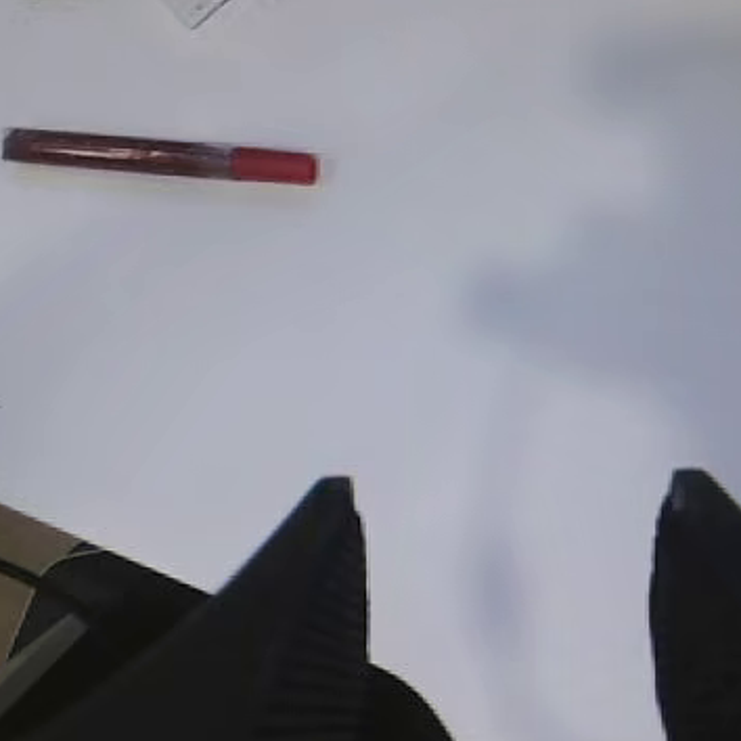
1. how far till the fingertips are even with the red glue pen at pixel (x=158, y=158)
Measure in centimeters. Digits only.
30.4
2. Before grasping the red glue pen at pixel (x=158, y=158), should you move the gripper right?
No
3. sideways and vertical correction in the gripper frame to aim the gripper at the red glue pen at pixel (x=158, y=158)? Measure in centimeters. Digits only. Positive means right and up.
-13.3, -5.1
